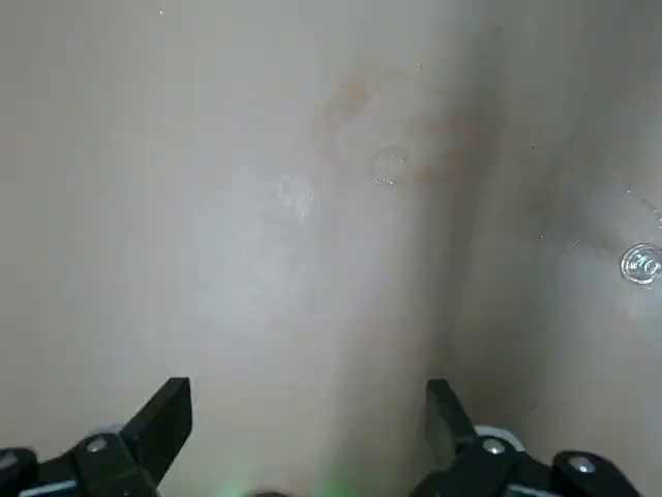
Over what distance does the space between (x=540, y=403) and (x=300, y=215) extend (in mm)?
480

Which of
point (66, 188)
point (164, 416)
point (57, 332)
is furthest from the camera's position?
point (57, 332)

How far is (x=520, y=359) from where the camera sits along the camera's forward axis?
2.034 feet

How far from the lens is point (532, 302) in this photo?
599 mm

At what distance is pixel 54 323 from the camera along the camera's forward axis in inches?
25.80

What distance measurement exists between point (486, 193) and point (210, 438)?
0.599 m

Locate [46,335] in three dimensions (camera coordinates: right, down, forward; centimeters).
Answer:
(-47.7, 13.6, 66.1)

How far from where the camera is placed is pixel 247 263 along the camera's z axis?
61.3cm

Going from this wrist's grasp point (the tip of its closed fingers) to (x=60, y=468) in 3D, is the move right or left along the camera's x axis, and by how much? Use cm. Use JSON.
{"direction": "left", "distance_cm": 5.8}

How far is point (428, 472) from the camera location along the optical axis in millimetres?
669

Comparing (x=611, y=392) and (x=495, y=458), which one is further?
(x=611, y=392)

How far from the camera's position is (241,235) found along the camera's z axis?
60.5 cm

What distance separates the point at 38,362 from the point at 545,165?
2.821 ft

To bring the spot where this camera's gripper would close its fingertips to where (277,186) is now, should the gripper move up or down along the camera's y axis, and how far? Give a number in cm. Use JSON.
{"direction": "up", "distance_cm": 14.9}

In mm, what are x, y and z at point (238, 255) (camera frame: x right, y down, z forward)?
(-144, 1, 611)

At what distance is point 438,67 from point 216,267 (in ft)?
1.403

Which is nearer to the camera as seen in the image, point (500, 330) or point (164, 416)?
point (164, 416)

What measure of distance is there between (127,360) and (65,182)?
0.979ft

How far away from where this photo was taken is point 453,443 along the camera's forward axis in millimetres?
108

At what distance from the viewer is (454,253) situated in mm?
591

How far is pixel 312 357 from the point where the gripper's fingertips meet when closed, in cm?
49.8

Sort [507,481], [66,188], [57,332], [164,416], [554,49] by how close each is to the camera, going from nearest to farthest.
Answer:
[507,481] → [164,416] → [554,49] → [66,188] → [57,332]

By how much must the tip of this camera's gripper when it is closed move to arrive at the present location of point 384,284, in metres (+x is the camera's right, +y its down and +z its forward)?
(0.086, -0.005, 0.451)

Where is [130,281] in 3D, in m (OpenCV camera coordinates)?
(-0.319, 0.042, 0.631)

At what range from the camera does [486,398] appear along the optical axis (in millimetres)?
637

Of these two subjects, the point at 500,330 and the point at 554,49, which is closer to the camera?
the point at 554,49

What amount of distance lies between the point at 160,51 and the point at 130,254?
0.985 ft
